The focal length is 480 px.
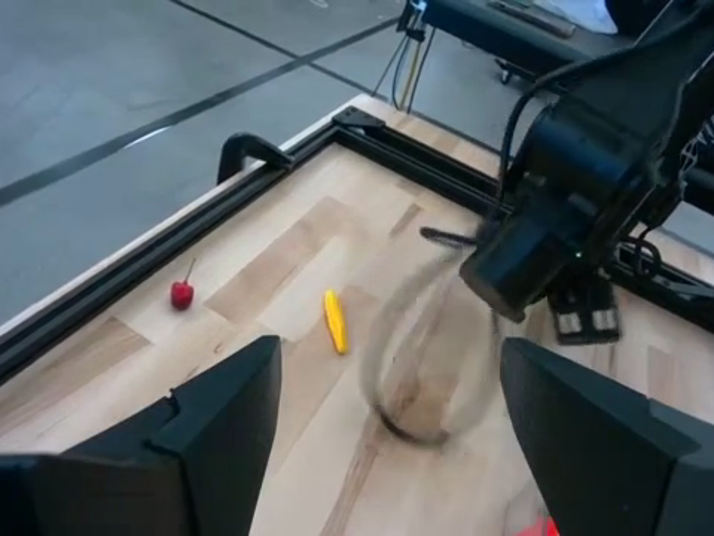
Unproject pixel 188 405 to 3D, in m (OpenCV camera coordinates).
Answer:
(-0.025, 0.020, 0.070)

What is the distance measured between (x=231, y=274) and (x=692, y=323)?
54.1 centimetres

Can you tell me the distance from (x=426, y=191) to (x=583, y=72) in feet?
1.104

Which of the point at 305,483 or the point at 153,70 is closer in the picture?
the point at 305,483

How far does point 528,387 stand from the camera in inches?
3.64

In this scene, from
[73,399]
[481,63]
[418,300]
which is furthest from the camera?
[481,63]

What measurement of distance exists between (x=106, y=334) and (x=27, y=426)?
0.082 metres

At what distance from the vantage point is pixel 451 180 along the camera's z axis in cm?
64.1

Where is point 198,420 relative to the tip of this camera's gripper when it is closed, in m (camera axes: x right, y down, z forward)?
(-0.030, 0.001, -0.044)

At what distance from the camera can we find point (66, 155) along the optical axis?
5.848ft

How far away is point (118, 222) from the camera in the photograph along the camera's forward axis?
5.255ft

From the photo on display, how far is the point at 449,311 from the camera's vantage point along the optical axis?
483mm

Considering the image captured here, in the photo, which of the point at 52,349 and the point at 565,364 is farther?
the point at 52,349

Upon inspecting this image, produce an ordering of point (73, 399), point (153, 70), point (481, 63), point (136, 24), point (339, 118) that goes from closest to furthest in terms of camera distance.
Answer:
1. point (73, 399)
2. point (339, 118)
3. point (153, 70)
4. point (136, 24)
5. point (481, 63)

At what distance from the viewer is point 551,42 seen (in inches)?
31.01

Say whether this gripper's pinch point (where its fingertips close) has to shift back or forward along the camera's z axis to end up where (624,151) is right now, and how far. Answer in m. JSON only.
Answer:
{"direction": "forward", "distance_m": 0.176}

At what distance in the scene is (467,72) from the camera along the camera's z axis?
3529 mm

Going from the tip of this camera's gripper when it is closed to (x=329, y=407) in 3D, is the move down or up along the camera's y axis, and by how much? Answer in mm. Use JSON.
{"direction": "down", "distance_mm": 87}

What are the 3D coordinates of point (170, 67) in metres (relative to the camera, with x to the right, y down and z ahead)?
(-0.964, -1.033, 2.469)

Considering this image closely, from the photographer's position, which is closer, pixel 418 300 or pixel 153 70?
pixel 418 300

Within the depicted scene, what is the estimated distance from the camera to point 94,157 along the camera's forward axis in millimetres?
1818

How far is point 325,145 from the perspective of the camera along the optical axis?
638mm

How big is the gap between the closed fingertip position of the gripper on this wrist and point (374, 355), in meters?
0.313

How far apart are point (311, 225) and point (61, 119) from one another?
190.8 centimetres

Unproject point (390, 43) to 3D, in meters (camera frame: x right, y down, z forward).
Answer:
(0.248, -1.658, 3.578)

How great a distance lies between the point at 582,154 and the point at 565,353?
25.5 cm

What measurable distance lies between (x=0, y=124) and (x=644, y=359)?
221.8cm
